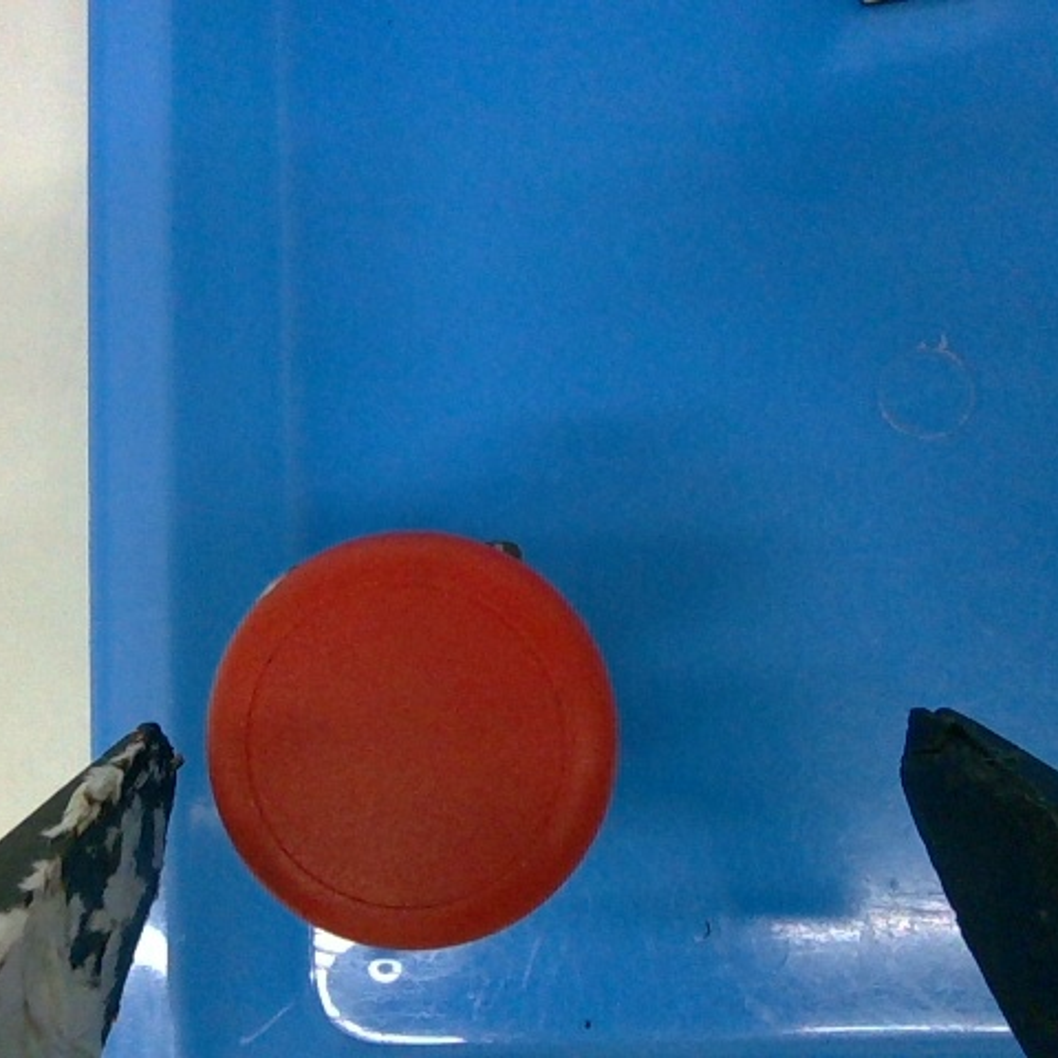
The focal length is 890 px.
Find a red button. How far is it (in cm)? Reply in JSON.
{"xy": [413, 739], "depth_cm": 8.2}
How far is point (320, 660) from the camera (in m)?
0.08
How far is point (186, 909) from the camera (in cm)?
13.3
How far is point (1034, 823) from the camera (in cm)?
8.1
